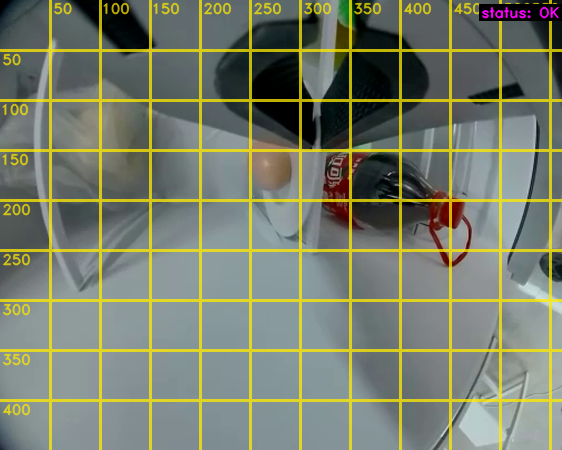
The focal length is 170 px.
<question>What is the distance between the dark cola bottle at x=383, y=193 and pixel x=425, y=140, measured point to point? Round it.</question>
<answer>roughly 11 cm</answer>
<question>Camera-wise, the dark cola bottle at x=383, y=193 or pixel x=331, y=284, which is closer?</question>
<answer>pixel x=331, y=284</answer>
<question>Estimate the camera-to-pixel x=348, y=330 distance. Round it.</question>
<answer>roughly 8 cm</answer>
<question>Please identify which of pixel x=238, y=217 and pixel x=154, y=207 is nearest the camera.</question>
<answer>pixel x=238, y=217</answer>
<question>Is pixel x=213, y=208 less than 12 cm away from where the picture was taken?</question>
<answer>no</answer>
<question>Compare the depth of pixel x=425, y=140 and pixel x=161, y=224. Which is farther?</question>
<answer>pixel x=161, y=224</answer>
